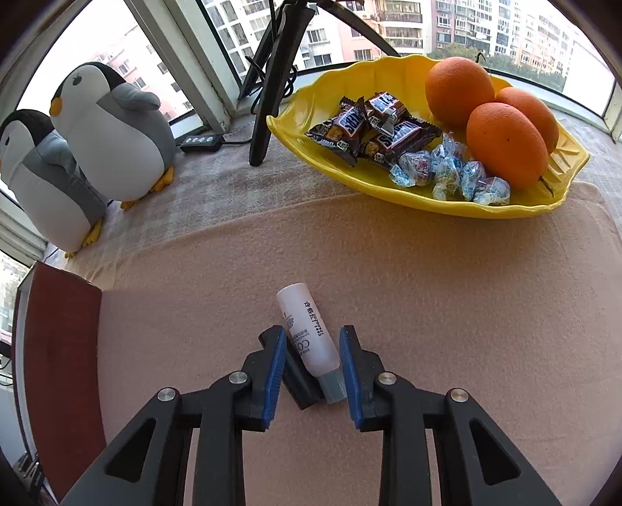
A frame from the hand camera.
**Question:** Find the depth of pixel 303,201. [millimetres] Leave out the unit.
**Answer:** 185

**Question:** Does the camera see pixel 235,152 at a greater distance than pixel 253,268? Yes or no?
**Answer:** yes

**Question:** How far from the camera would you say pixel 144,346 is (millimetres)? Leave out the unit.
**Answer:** 168

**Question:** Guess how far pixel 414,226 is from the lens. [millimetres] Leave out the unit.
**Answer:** 155

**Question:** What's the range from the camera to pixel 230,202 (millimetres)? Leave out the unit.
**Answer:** 204

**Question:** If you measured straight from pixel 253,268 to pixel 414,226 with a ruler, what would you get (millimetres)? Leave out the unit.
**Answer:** 118

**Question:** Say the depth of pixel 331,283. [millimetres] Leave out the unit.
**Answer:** 154

